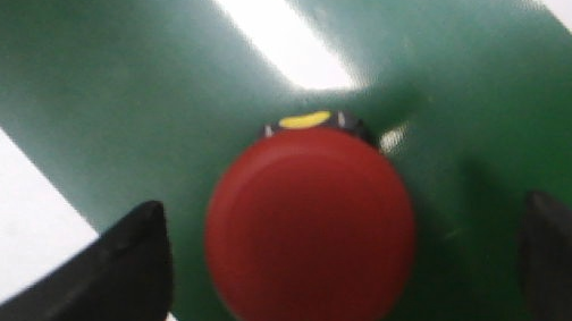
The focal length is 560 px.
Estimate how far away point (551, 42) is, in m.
0.172
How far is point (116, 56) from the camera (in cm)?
17.4
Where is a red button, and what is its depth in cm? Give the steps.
Position in the image: (311, 230)
Opposite edges: (205, 238), (413, 238)
Size in the image = 413 - 205 = 208 px
Actual size: about 4.5 cm
Depth = focal length * actual size / size in the image = 560 * 4.5 / 208 = 12.1 cm
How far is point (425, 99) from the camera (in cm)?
17.2
